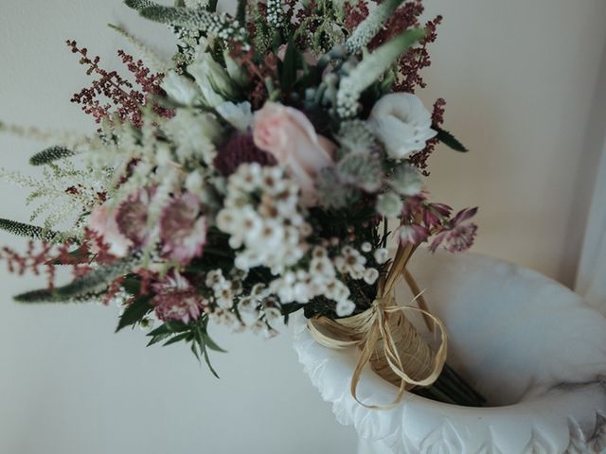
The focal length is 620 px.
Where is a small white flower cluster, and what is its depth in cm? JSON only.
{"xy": [263, 218], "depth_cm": 32.7}
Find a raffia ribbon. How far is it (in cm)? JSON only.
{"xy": [387, 337], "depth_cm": 47.4}
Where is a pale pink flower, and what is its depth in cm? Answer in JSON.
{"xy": [294, 145], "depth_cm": 34.6}
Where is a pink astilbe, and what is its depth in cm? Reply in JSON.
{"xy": [117, 90], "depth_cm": 48.0}
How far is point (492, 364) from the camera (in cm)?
60.5
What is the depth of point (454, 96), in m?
0.68
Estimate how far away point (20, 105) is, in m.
0.57
